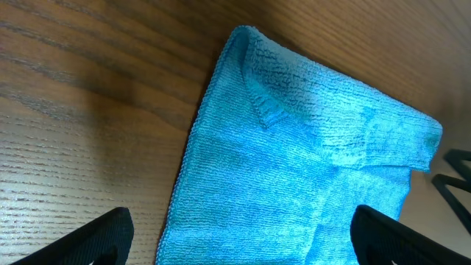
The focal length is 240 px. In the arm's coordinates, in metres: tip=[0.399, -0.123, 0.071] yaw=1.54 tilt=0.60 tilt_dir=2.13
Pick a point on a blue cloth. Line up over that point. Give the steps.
Blue cloth: at (307, 146)
Where the gripper would land: (179, 168)
Offset right in the image ≈ 0.113 m
Offset up in the image ≈ 0.005 m
Image right, in the arm's axes = (cos(yaw), sin(yaw)) = (cos(1.54), sin(1.54)) = (0.031, 1.000)
Image up, in the arm's axes = (-sin(yaw), cos(yaw)) = (-1.000, 0.031)
Move = offset right · image right + offset up · image up = 0.113 · (0.031, 1.000) + 0.005 · (-1.000, 0.031) = (-0.001, 0.113) m
New position = tip + move = (0.399, -0.123) + (-0.001, 0.113) = (0.398, -0.010) m
Length of the move = √((-0.001)² + 0.113²) = 0.113 m
Already lined up (within 0.02 m)? 0.113 ≥ 0.02, so no
